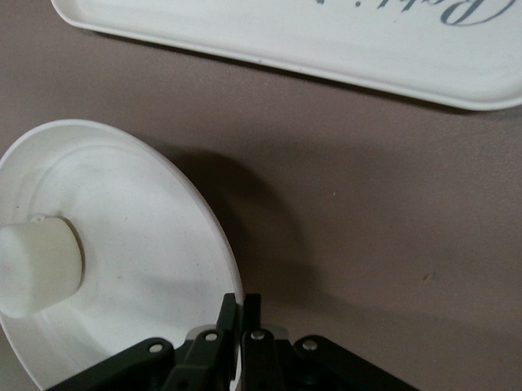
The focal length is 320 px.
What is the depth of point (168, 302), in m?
0.20
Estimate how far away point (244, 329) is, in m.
0.12
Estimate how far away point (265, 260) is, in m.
0.19
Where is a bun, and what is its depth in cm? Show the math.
Pixel: (37, 270)
Edges: (41, 217), (41, 309)
Apparent size = 309 - 217 = 92 px
Actual size: about 6.0 cm
Distance = focal length * actual size / apparent size = 320 * 6.0 / 92 = 20.9 cm
